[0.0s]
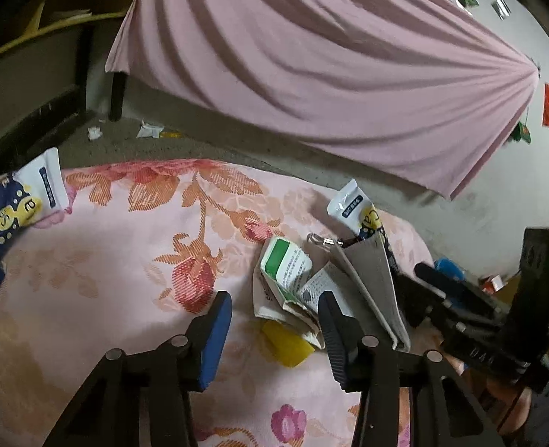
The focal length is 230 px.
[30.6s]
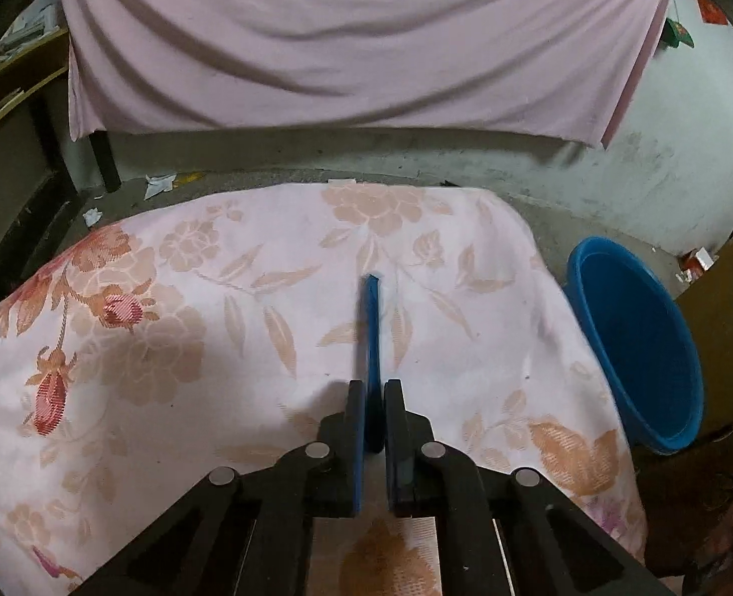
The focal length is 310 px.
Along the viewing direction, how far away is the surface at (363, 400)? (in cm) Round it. 10cm
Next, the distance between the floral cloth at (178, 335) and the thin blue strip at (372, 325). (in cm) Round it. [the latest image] 8cm
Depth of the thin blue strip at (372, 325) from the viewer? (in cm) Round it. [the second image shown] 13cm
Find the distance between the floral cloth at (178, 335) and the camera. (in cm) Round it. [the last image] 12cm
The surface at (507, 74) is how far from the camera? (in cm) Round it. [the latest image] 64cm
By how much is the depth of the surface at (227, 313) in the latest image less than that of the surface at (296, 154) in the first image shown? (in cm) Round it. 93cm
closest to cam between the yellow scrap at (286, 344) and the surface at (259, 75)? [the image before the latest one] the yellow scrap at (286, 344)
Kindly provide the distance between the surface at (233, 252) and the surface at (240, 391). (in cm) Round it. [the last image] 7cm
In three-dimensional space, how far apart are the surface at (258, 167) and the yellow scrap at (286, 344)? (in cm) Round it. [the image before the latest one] 101cm
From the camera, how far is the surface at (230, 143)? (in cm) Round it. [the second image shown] 86cm
